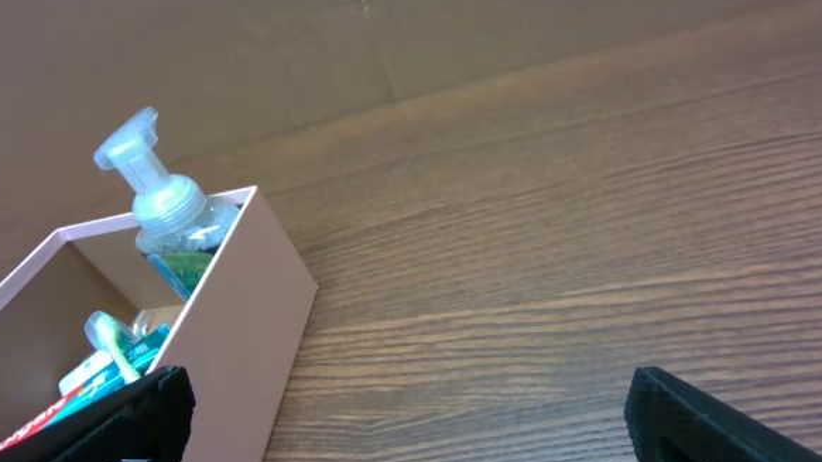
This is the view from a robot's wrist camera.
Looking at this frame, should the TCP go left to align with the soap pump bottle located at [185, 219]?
yes
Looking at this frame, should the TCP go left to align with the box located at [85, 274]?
yes
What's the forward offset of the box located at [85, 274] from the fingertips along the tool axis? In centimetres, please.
about 24.7 centimetres
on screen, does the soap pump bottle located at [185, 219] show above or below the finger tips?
above
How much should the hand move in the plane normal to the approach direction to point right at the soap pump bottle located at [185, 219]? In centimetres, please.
13.7 centimetres left; 4.5 centimetres down
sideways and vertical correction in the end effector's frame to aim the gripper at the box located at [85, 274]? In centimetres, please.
26.1 centimetres left; 12.0 centimetres down
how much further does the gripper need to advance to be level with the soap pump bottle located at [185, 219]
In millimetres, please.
about 189 millimetres
